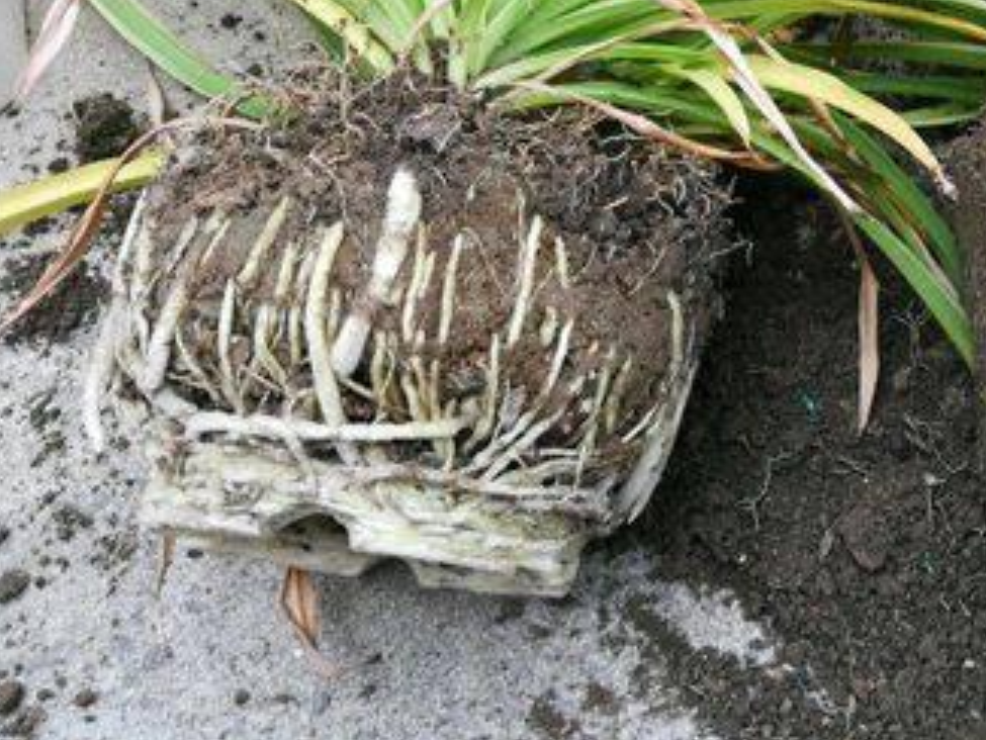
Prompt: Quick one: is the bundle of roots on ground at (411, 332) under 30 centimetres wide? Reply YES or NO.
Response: YES

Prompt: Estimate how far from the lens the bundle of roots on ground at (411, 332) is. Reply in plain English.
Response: The camera is separated from the bundle of roots on ground at (411, 332) by 73.8 centimetres.

